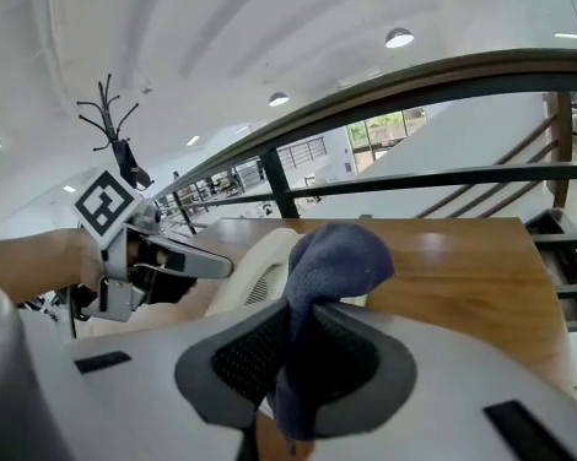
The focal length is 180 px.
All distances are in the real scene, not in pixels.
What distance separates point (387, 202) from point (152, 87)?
5399 millimetres

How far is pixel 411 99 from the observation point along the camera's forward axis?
26.2 cm

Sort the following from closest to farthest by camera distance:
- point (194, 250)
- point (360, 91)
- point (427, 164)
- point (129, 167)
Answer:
point (194, 250) → point (360, 91) → point (129, 167) → point (427, 164)

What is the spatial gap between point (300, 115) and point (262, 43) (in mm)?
5093

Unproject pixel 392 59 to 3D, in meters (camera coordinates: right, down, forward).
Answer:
(3.272, -5.357, 3.945)

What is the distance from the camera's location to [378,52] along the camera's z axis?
12.823 ft

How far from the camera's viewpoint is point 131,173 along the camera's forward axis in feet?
2.692

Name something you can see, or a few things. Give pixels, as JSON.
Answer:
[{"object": "dark blue cloth", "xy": [333, 253]}]

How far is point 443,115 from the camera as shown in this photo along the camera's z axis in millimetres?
1151

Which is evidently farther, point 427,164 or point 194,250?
point 427,164

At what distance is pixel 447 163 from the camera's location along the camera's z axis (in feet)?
4.217

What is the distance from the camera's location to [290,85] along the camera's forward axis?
17.545ft

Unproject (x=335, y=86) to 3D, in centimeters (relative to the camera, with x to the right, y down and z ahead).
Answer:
(175.7, -541.1, 566.4)

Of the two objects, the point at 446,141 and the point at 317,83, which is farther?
the point at 317,83

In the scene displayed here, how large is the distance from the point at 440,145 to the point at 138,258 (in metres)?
2.040

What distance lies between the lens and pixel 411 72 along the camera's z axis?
0.744ft

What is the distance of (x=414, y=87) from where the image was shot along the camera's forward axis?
24.1 centimetres
